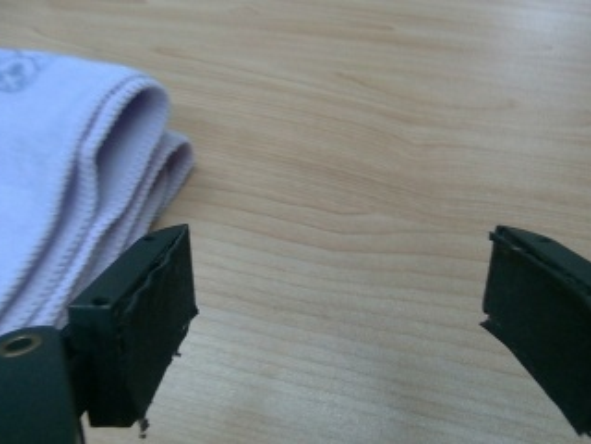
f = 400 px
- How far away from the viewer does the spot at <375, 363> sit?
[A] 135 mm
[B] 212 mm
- A
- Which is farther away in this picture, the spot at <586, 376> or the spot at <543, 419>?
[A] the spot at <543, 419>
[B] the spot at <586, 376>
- A
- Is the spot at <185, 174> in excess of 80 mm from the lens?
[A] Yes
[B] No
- A
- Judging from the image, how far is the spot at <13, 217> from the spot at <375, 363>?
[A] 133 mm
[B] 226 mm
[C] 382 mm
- A
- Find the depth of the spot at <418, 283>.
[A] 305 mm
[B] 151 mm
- B
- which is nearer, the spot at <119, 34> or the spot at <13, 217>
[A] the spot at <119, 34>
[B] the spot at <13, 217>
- B
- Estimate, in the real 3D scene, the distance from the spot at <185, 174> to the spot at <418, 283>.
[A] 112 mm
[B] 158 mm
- A
